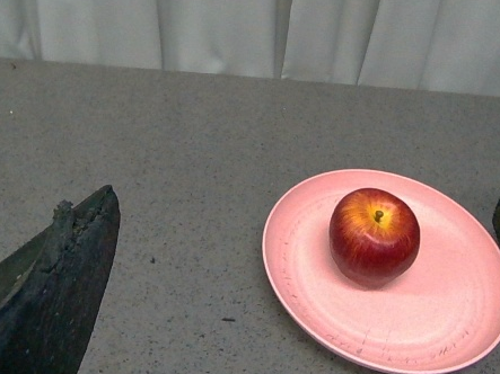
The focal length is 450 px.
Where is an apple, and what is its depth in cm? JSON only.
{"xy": [375, 236], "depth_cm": 37.9}
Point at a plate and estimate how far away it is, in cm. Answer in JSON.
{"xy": [397, 322], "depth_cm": 38.2}
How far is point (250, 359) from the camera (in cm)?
35.3
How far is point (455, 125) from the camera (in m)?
0.67
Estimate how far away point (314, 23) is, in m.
0.70
